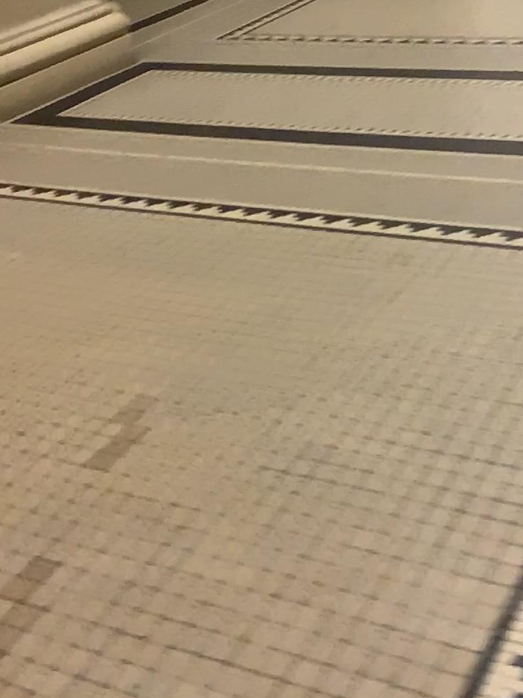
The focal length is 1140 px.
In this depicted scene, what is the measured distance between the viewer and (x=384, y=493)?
181 centimetres

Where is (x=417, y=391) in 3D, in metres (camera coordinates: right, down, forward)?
(0.28, 0.08, 2.06)

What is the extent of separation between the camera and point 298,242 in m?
2.75

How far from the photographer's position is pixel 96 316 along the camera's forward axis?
252cm

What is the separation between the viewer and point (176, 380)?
2221mm

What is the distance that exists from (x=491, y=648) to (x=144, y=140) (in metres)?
2.49

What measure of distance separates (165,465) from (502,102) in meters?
2.05

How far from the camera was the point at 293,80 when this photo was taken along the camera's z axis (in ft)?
13.3

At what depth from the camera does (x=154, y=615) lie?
1640 millimetres

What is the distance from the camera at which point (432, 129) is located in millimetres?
3369

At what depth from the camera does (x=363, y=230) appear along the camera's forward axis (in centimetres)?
275

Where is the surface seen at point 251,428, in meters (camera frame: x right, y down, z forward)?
(-0.02, 0.14, 2.03)

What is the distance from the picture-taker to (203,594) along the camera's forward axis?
166 cm

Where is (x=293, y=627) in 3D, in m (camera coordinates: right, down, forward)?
(0.05, 0.37, 1.58)
